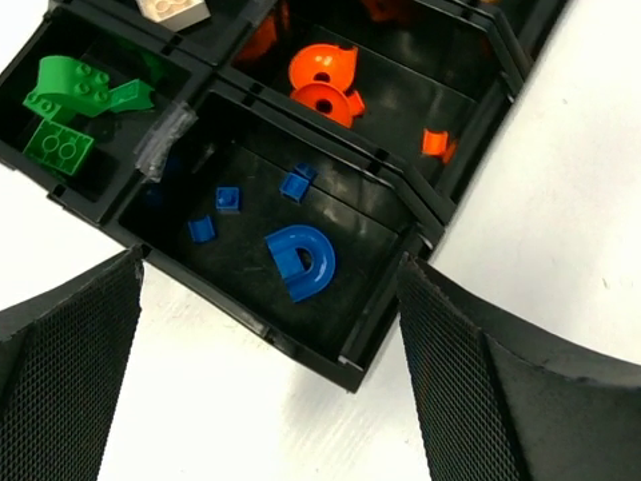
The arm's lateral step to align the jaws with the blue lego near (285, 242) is 0.2 cm right.
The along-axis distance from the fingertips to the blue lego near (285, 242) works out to 12.2 cm.
